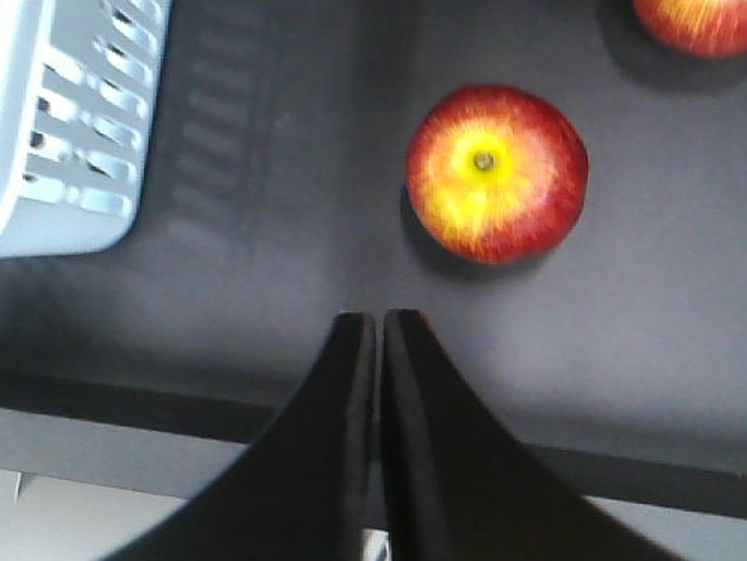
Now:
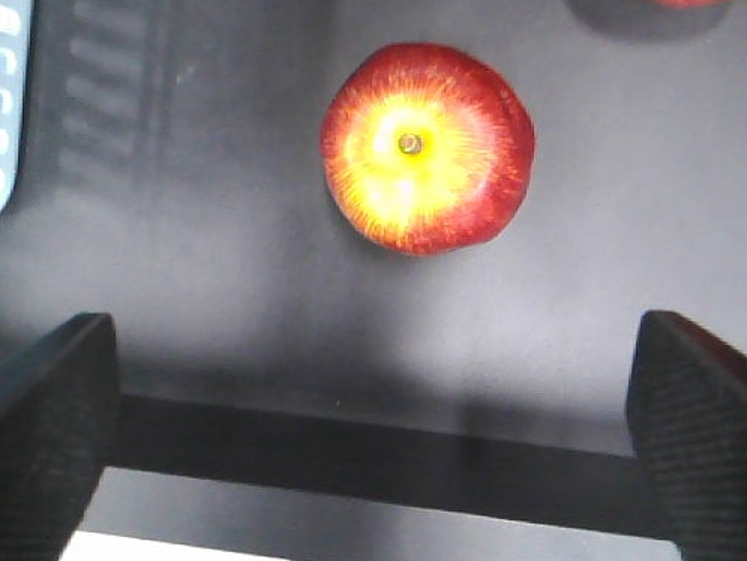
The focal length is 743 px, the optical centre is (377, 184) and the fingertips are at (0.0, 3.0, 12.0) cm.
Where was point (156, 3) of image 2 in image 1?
[261, 64]
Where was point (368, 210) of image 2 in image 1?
[447, 217]
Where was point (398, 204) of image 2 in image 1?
[472, 212]
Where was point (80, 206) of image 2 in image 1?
[189, 233]
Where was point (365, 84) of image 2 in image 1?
[445, 113]
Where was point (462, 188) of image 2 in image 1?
[528, 197]
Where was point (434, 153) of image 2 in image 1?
[503, 168]
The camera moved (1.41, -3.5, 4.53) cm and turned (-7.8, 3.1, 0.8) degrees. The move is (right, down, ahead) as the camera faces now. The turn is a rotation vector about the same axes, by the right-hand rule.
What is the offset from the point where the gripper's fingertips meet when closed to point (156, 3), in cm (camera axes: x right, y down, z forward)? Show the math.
Match in image 1: (261, 64)
Lens distortion: small
With the camera's turn undone = (261, 64) rotated by (7.8, -3.1, -0.8) degrees = (212, -43)
Parallax in x = 212 - 156 = 56 px
Pixels from centre = 212 - 377 = -165 px
Depth = (focal length * move right - pixels from centre * move ahead) / parallax = (743 * 1.41 - (-165) * 4.53) / 56 = (1047.63 - (-747.45)) / 56 = 1795.08 / 56 = 32.1 cm
Right of the camera = (x - centre x) * depth / focal length = (156 - 377) * 32.1 / 743 = -9.5 cm
Down from the camera = (y - centre y) * depth / focal length = (3 - 184) * 32.1 / 743 = -7.8 cm
From the fingertips = (right, down, depth) - fingertips = (-9.5, -7.8, 32.1) - (0.0, 3.0, 12.0) = (-9.5, -10.8, 20.1) cm
Between the fingers? no
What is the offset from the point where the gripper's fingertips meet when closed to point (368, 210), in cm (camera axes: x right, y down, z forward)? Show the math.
Match in image 1: (447, 217)
Lens distortion: small
With the camera's turn undone = (447, 217) rotated by (7.8, -3.1, -0.8) degrees = (406, 115)
Parallax in y = 115 - 210 = -95 px
Pixels from centre = 115 - 184 = -69 px
Depth = (focal length * move down - pixels from centre * move ahead) / parallax = (743 * (-3.5) - (-69) * 4.53) / (-95) = (-2600.5 - (-312.57)) / (-95) = -2287.93 / (-95) = 24.1 cm
Right of the camera = (x - centre x) * depth / focal length = (368 - 377) * 24.1 / 743 = -0.3 cm
Down from the camera = (y - centre y) * depth / focal length = (210 - 184) * 24.1 / 743 = 0.8 cm
From the fingertips = (right, down, depth) - fingertips = (-0.3, 0.8, 24.1) - (0.0, 3.0, 12.0) = (-0.3, -2.2, 12.1) cm
Between the fingers? no
